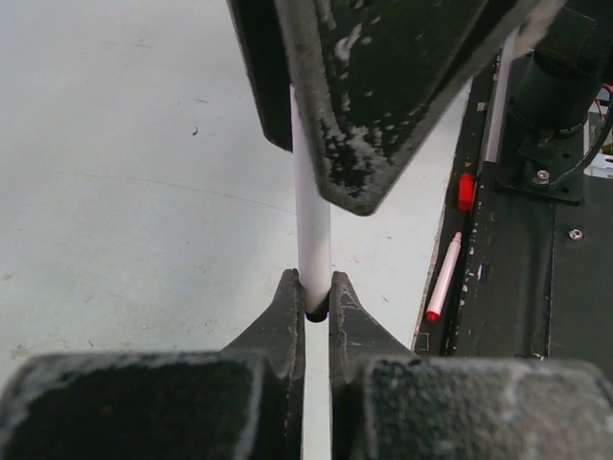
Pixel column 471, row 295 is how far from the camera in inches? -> Around 11.6 inches
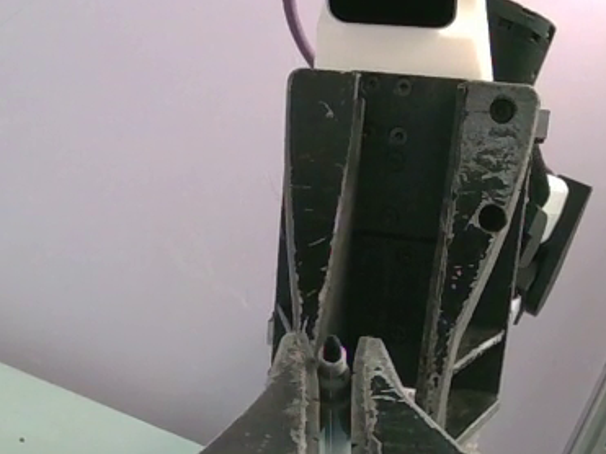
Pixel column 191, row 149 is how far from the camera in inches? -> Around 32.9 inches
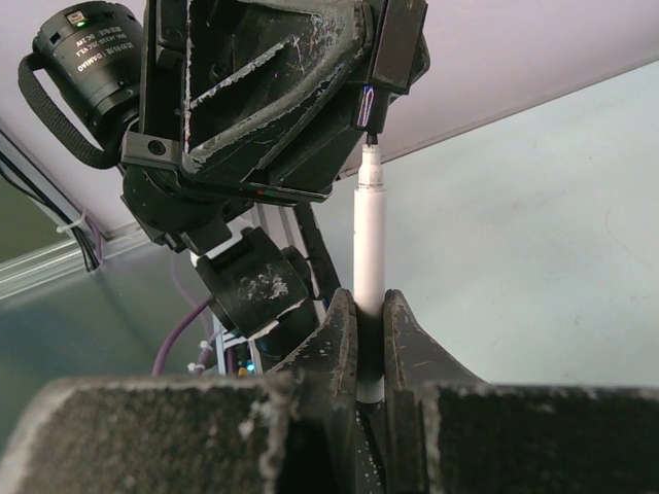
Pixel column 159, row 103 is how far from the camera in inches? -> Around 6.9 inches
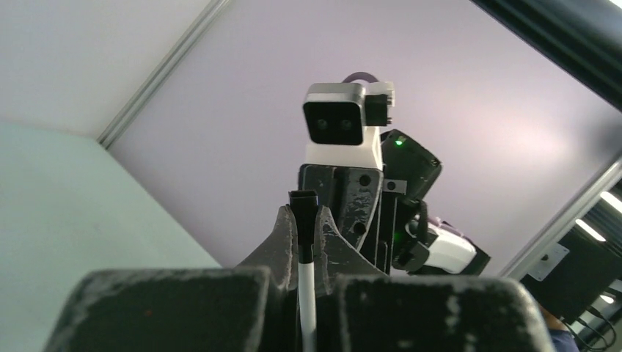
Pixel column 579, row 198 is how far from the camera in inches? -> Around 29.2 inches
